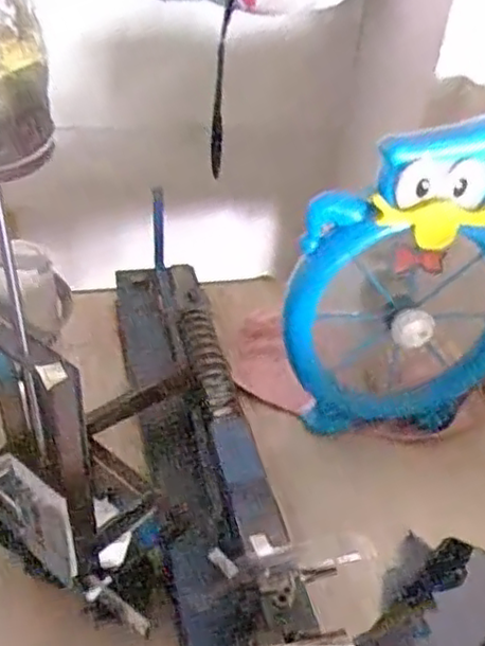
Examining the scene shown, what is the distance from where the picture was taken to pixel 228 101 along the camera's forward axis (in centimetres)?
119.5

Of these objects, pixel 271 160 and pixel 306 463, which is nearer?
pixel 306 463

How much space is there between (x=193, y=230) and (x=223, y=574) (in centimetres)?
113.7

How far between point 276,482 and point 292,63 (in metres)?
0.665

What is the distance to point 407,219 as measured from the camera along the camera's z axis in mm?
642

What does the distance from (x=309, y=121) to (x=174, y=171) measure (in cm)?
26.4

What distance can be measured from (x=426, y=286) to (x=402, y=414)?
143 mm

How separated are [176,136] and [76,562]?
923mm

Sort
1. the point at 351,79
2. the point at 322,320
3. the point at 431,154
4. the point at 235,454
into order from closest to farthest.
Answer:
the point at 235,454 < the point at 431,154 < the point at 322,320 < the point at 351,79

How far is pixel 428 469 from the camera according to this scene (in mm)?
747

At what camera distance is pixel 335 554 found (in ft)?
1.375

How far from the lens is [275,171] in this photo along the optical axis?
1.392m

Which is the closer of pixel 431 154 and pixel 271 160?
pixel 431 154

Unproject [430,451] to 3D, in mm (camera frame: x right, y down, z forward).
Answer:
(201, 138, 754)

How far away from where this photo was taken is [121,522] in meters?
0.493

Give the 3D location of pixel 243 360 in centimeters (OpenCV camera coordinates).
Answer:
(0.1, 4.9, 89.5)

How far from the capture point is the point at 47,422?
440mm

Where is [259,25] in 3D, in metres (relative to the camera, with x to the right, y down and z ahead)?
(0.023, -0.389, 1.017)

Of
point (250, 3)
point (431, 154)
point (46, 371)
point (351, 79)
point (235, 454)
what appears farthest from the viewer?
point (351, 79)

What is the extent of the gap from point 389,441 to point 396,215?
25.2 cm

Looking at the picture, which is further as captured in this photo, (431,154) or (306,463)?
(306,463)

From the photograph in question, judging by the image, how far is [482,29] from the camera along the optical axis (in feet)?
3.271

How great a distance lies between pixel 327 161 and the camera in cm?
138.1
